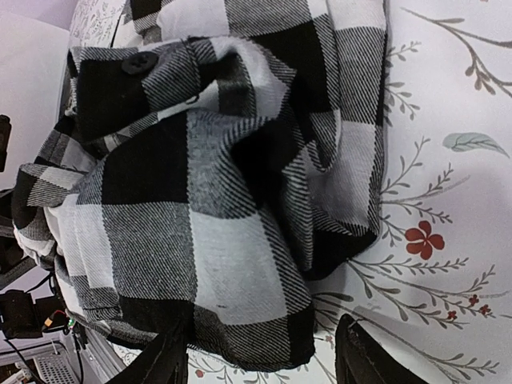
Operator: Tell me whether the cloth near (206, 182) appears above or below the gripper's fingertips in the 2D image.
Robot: In the 2D image, the cloth near (206, 182) is above the gripper's fingertips.
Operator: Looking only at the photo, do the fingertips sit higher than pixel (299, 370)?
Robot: Yes.
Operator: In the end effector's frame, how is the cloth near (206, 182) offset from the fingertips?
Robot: The gripper should go 17 mm left, 55 mm up and 13 mm forward.
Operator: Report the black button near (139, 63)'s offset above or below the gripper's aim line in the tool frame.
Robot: Shift 92 mm up.
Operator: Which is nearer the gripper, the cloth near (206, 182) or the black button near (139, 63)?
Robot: Pretty sure it's the cloth.
